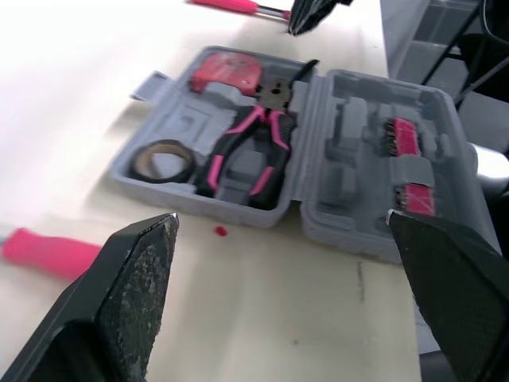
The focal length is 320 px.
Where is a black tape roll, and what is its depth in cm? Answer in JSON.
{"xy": [165, 146], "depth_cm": 22.6}
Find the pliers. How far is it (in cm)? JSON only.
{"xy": [267, 114], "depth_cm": 26.2}
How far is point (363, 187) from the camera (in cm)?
22.1
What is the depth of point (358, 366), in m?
0.152
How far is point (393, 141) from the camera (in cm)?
24.8
